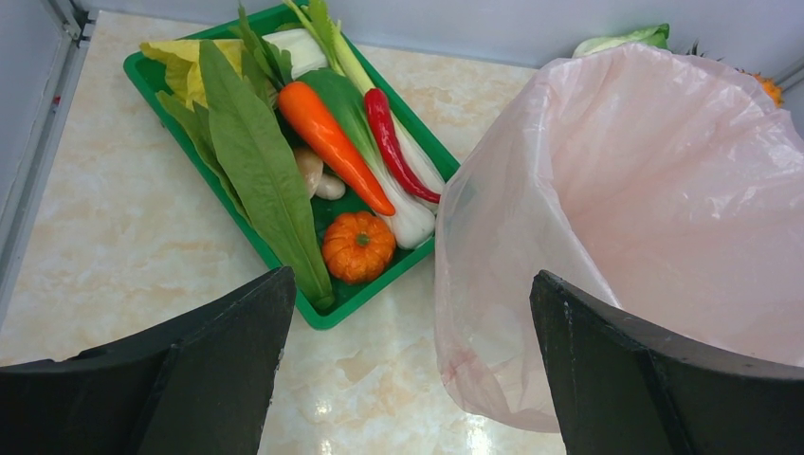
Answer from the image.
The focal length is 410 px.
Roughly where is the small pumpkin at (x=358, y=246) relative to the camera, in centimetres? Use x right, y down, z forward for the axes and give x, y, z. [-5.2, 2.0, 42.5]
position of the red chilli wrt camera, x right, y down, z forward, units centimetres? [-3.4, -12.9, 45.5]
